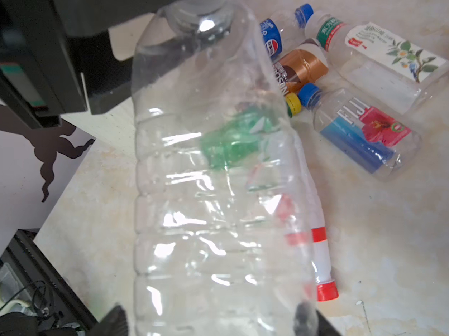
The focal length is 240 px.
To shove the red cap at [326, 289] toward the middle of the image, which side of it do you press on, left or right? Right
In image coordinates where y increases downward, which object has the smaller y value: the red cap at [326, 289] or the blue label at [340, 132]? The blue label
